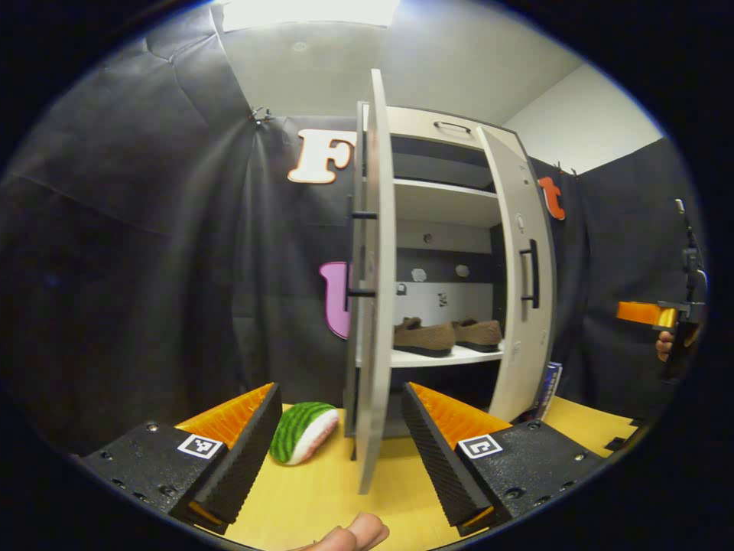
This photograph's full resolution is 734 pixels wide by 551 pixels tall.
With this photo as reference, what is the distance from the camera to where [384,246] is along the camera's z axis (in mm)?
234

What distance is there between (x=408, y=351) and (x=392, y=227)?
436 millimetres

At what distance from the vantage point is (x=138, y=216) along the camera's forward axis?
0.293 m

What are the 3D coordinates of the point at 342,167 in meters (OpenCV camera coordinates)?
(-0.086, -0.469, 0.855)

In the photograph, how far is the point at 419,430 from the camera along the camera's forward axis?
101 mm

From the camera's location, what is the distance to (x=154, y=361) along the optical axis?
0.311m

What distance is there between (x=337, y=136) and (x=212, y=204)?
2.024 feet

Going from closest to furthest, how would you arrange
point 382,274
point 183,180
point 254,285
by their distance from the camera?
point 382,274
point 183,180
point 254,285

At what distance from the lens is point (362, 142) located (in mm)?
530

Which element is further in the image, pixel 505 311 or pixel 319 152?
pixel 319 152

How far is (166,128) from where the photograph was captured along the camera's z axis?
30.1 cm

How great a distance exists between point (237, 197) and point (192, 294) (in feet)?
1.460

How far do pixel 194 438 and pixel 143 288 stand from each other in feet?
1.459

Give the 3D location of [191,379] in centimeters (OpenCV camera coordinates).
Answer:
(-41.0, 28.6, 42.1)

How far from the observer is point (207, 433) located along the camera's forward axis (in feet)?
0.221

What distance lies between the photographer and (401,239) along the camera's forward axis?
766 millimetres

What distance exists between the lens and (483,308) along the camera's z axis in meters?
0.787

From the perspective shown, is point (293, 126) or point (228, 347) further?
point (293, 126)

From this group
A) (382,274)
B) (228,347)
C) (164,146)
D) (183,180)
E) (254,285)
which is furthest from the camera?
(254,285)

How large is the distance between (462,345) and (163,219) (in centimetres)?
82.3

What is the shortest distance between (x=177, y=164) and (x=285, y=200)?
0.459 meters

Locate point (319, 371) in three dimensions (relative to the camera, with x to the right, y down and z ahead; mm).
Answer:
(-163, 394, 809)

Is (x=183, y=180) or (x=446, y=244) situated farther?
(x=446, y=244)
